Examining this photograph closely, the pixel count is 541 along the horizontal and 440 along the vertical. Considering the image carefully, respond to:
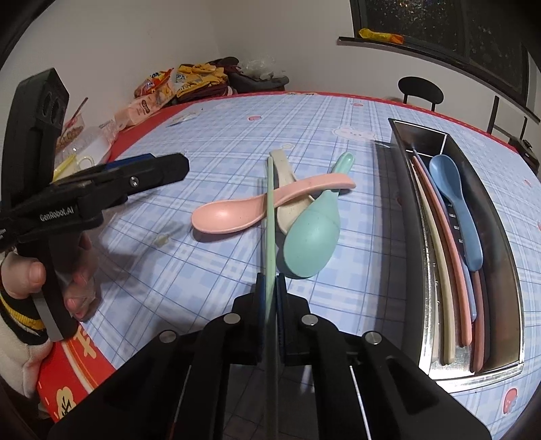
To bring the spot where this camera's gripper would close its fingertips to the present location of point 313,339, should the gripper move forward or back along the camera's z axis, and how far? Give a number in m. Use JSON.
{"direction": "back", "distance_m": 0.060}

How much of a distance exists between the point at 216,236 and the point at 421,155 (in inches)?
10.95

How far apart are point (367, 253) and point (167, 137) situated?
0.432 m

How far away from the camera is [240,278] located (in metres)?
0.145

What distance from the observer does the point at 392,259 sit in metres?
0.135

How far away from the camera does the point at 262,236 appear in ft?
0.550

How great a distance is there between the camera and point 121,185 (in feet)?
0.273

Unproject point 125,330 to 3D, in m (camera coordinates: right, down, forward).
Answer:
(-0.115, 0.084, 0.122)

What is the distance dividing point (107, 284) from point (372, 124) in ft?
1.412

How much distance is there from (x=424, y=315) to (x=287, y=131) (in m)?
0.296

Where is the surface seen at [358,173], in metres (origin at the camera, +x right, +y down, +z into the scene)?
(0.097, -0.056, 0.205)

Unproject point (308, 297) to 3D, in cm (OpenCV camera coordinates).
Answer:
(2.5, 4.7, 12.9)

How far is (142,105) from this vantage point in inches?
22.58

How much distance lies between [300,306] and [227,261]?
8.1 centimetres

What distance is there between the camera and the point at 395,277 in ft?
0.412

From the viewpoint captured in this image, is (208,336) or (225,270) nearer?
(208,336)

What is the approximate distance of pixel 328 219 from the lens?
5.60 inches

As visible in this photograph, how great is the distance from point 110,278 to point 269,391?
0.177m

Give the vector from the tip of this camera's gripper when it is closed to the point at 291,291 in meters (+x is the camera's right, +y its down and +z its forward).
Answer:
(0.014, 0.007, 0.005)

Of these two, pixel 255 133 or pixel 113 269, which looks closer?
pixel 113 269

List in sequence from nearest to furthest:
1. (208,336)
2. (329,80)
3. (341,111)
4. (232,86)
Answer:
(208,336) → (341,111) → (232,86) → (329,80)

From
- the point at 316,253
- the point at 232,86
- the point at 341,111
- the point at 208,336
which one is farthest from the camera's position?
the point at 232,86

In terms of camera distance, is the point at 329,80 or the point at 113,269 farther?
the point at 329,80

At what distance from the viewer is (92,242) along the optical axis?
0.649 ft

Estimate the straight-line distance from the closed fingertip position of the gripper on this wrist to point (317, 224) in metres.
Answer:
0.049

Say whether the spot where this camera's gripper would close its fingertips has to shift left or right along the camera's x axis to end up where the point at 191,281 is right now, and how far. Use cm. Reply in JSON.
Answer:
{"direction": "left", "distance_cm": 6.0}

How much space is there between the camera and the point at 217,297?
137 millimetres
